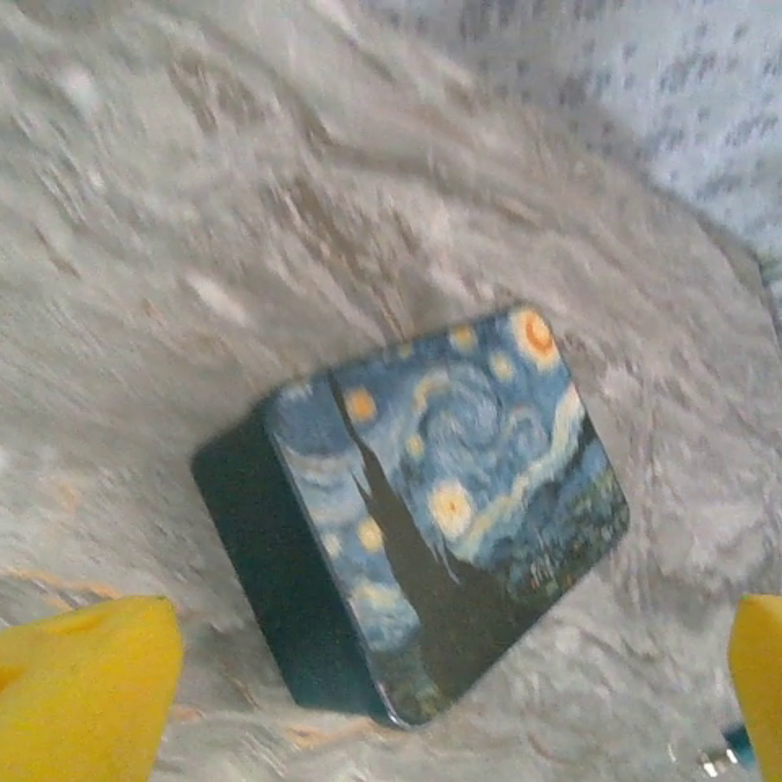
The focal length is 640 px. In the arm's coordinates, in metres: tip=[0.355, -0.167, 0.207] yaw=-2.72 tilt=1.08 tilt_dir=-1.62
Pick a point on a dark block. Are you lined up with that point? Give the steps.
Dark block: pixel (416, 496)
Going straight down, the gripper lands at: (105, 671)
Offset right in the image: about 0.077 m
Offset up in the image: about 0.063 m
Image right, in the arm's axes = (cos(yaw), sin(yaw)) = (cos(-2.72), sin(-2.72)) = (-0.912, -0.409)
Image up, in the arm's axes = (-sin(yaw), cos(yaw)) = (0.409, -0.912)
Move = offset right * image right + offset up * image up = 0.077 * (-0.912, -0.409) + 0.063 * (0.409, -0.912) = (-0.044, -0.089) m
Goal = tip + move = (0.355, -0.167) + (-0.044, -0.089) = (0.311, -0.256) m
Length of the move = sqrt((-0.044)^2 + (-0.089)^2) = 0.099 m
Lined up (within 0.02 m)? 0.099 >= 0.02, so no
